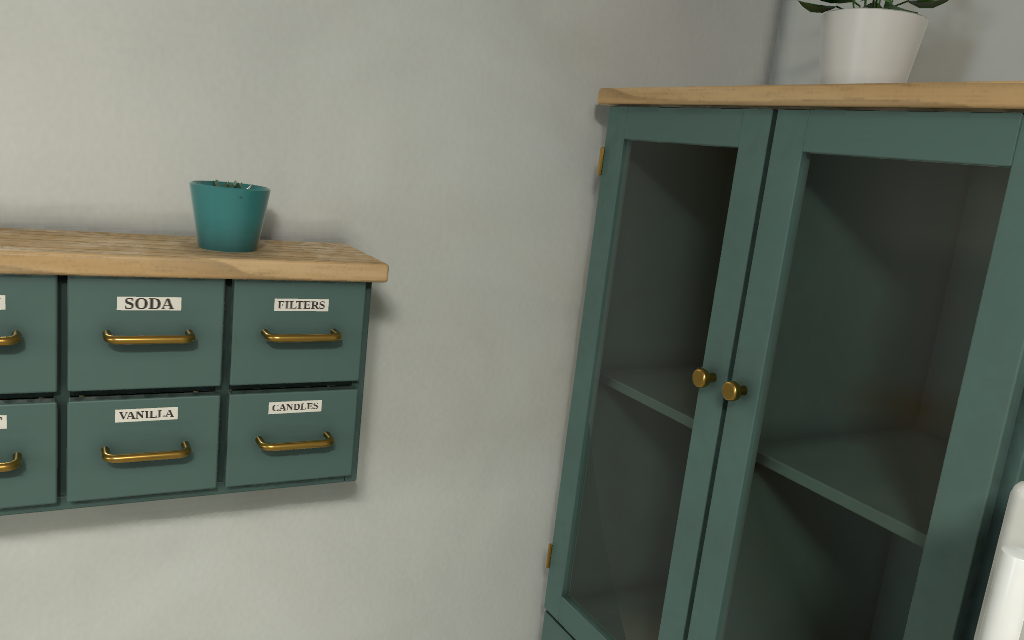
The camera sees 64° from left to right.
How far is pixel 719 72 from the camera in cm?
152.3

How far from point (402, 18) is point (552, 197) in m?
0.382

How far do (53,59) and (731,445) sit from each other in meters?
0.990

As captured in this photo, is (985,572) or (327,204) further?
(327,204)

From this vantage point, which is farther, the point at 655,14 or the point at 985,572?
the point at 655,14

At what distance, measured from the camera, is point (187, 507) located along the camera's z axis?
123.5cm

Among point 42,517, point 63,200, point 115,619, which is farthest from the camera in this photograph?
point 115,619

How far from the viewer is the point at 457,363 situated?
55.08 inches

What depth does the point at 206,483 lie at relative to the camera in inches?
41.75

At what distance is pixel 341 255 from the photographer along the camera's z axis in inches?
44.35

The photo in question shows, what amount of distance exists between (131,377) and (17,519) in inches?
12.98

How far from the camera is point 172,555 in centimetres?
124.1

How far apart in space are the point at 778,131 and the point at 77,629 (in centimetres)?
119.0

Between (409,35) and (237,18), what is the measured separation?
0.812 feet

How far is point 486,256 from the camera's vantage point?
1.379 m

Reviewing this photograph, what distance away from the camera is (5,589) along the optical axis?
1.140 m

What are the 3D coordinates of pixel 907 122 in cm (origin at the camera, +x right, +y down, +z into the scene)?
(41.5, -20.7, 86.8)

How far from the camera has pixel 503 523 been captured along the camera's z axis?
1.523m

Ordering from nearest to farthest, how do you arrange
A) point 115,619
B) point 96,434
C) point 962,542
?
point 962,542 < point 96,434 < point 115,619

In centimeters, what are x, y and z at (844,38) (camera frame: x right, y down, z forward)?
(45.1, -38.1, 112.0)

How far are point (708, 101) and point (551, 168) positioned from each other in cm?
34.9

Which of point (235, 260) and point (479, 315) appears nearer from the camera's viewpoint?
point (235, 260)

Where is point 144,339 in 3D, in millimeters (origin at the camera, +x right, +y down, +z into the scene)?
(-423, 22, 952)
